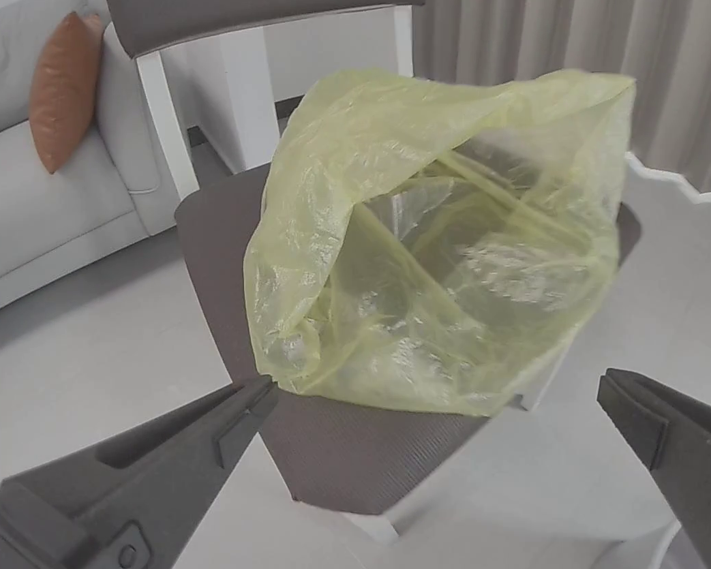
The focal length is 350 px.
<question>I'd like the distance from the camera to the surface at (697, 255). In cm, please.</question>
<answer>About 73.8 cm</answer>
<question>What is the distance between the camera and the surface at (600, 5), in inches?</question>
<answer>About 33.3 in</answer>
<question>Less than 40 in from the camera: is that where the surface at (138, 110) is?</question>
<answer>Yes</answer>
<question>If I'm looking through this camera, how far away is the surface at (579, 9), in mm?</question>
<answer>About 894 mm</answer>
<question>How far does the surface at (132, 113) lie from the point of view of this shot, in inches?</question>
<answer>About 25.7 in</answer>
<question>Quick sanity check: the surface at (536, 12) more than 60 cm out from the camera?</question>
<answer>Yes</answer>
